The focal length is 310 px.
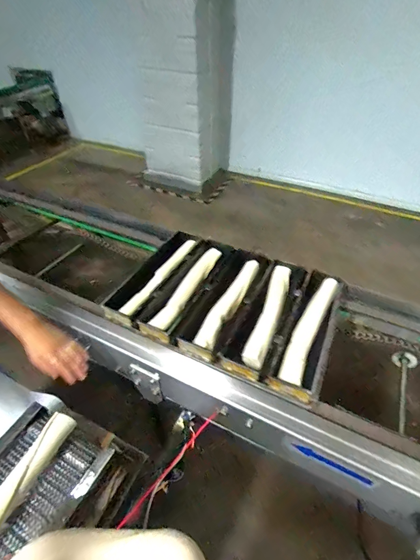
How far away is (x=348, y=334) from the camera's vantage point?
93.0 cm

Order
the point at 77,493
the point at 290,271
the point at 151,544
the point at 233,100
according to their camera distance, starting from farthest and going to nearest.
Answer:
the point at 233,100 → the point at 290,271 → the point at 77,493 → the point at 151,544

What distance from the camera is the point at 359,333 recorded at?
3.017ft

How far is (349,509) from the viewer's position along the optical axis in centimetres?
112.9

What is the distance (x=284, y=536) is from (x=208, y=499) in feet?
1.01

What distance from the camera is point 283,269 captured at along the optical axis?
0.89 metres

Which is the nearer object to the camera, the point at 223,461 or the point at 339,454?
the point at 339,454

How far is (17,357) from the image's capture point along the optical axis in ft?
2.85

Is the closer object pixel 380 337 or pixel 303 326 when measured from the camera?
pixel 303 326

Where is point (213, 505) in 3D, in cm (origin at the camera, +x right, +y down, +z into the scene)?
(1.4, 90.4, 124.2)

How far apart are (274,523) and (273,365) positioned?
36.52 inches

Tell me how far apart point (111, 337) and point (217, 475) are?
2.784 ft

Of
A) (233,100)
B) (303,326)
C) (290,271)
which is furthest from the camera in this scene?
(233,100)

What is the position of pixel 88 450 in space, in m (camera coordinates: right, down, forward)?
(-0.252, 0.355, 0.646)

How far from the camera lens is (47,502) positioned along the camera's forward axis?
0.57 m

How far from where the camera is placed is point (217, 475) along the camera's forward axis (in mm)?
1261

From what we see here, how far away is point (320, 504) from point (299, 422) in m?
0.77

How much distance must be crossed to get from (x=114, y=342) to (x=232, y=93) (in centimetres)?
232.7

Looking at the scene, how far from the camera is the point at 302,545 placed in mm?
1139

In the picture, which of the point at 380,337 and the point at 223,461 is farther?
the point at 223,461

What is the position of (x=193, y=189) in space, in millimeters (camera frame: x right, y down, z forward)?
(-146, -834, 2832)

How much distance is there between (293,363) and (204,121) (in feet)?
7.59

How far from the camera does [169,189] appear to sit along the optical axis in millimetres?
2782
